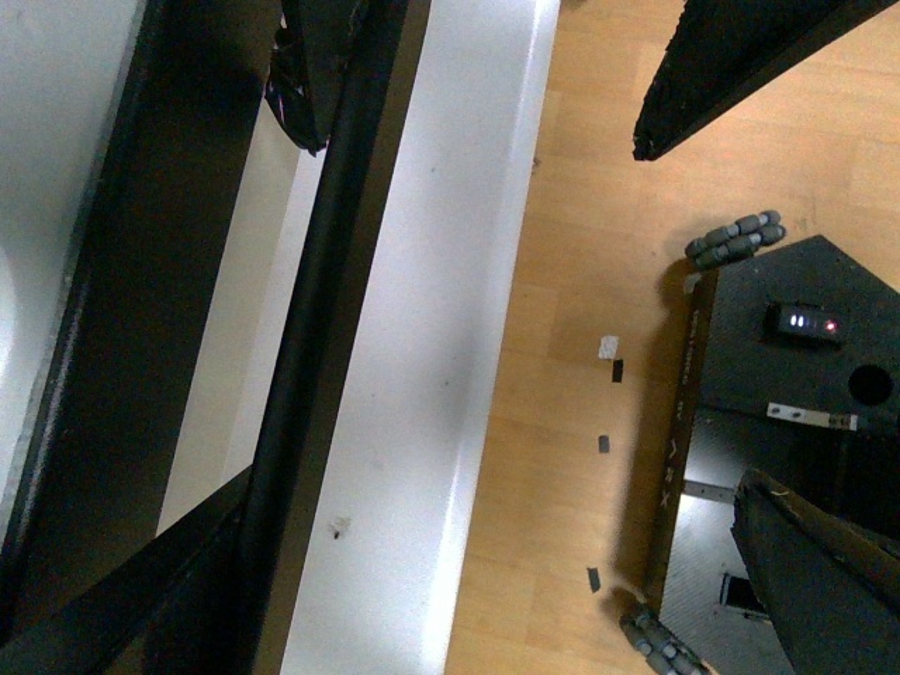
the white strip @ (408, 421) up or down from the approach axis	down
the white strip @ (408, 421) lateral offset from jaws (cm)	left by 3
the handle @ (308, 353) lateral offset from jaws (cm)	left by 3
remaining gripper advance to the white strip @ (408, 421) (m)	0.12
